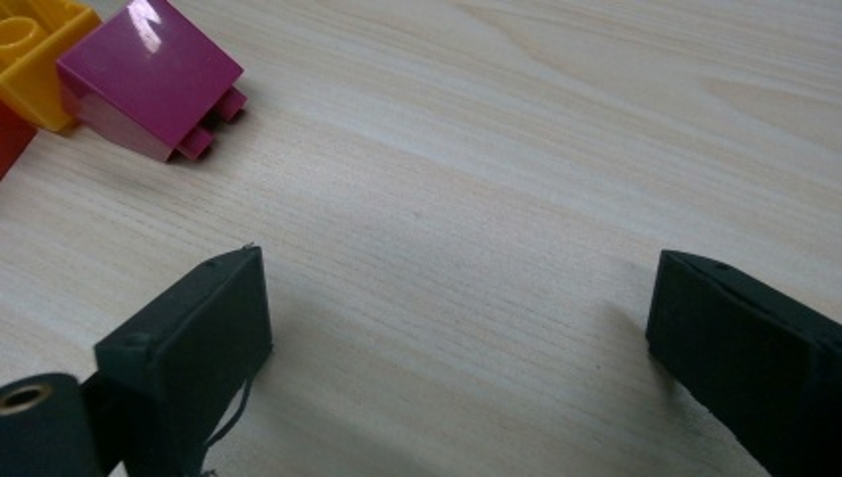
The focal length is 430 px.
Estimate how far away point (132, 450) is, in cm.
5.7
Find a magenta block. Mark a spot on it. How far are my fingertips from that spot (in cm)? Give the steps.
Where the fingertips would meet: pixel (454, 271), depth ≈ 11.2 cm
Magenta block: pixel (147, 74), depth ≈ 10.8 cm
Ahead = object depth - fingertip depth = 10.8 - 11.2 = -0.4 cm
Right of the fingertips ≈ -7.7 cm
Down from the fingertips ≈ -5.0 cm
Total distance = √(ahead² + right² + down²) = √((-0.4)² + (-7.7)² + (-5.0)²) = 9.2 cm
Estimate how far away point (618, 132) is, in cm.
13.1
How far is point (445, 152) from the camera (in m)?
0.127
